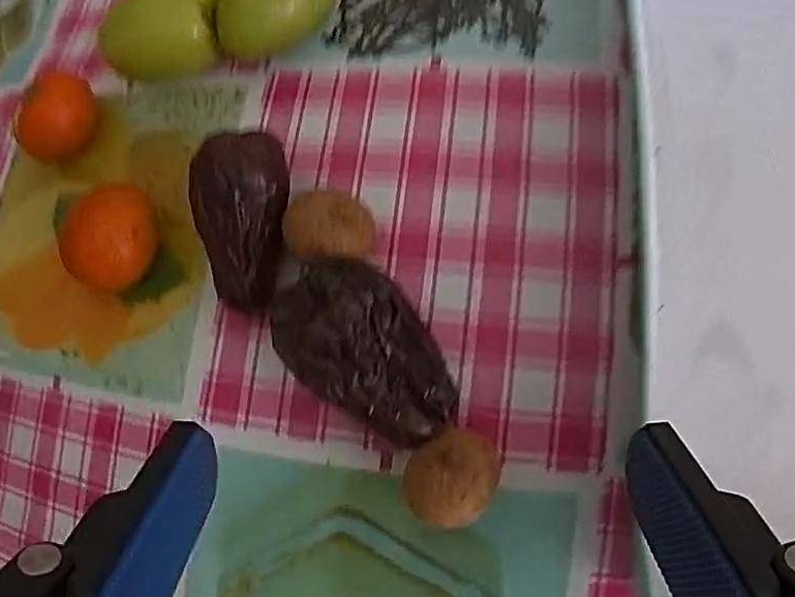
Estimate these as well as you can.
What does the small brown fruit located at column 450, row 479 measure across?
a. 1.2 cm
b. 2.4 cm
b.
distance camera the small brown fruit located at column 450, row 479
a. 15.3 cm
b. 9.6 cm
a.
